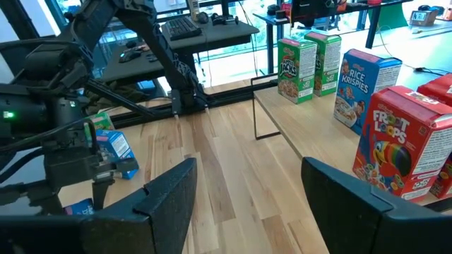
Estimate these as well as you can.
**Question:** What would you say the width of the green cereal box seen at <297, 51> is?
**Answer:** about 75 millimeters

**Question:** What is the true length of the green cereal box seen at <297, 51>, not its size in pixels?
**Answer:** about 125 millimeters

